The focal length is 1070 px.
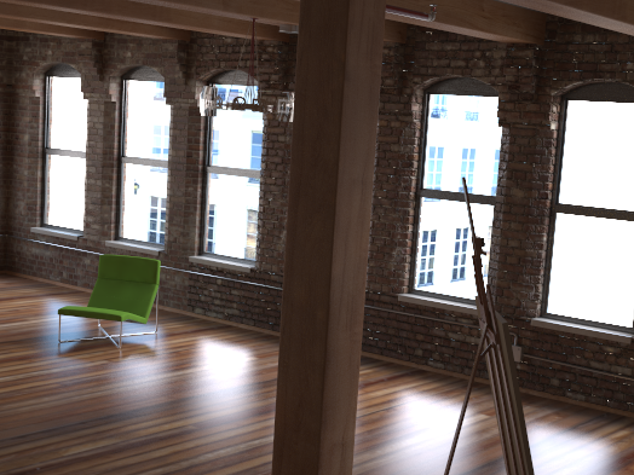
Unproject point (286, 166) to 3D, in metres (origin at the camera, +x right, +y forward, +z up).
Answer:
(-0.33, 11.45, 0.76)

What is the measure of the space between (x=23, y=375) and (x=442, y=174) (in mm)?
4327

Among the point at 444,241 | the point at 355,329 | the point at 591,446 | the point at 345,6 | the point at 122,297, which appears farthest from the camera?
the point at 122,297

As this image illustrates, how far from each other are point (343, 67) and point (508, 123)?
5.10 m

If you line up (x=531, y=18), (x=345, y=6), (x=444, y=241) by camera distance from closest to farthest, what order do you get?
(x=345, y=6) < (x=531, y=18) < (x=444, y=241)

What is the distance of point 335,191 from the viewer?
497 cm

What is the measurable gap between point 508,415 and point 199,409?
4.21 meters

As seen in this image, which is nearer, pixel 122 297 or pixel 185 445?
pixel 185 445

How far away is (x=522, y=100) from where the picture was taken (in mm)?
9603

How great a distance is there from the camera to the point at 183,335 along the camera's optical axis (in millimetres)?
11303

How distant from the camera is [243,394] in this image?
29.7 ft

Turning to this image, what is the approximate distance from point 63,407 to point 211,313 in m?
4.01

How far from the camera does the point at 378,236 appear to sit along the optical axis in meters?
10.7

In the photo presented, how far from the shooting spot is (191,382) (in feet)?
30.7

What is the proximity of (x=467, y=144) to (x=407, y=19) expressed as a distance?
8.03 ft

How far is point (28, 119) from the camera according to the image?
46.5ft

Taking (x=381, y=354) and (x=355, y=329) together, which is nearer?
(x=355, y=329)

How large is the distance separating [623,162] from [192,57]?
5.16 metres

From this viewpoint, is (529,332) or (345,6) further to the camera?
(529,332)

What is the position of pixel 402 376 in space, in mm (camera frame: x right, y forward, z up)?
(806, 10070, -1316)

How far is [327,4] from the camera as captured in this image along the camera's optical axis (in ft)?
16.2

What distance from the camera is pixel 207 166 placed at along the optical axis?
12394mm

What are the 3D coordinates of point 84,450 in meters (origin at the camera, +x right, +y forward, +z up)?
(-1.59, 7.32, -1.46)
